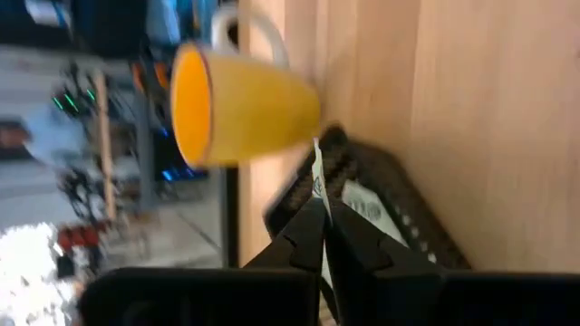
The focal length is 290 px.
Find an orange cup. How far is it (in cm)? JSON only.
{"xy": [241, 108], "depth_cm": 19.0}
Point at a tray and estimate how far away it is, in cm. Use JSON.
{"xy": [393, 185], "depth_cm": 15.6}
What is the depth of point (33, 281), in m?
2.723
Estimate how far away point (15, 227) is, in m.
2.619
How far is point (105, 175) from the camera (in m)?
2.560
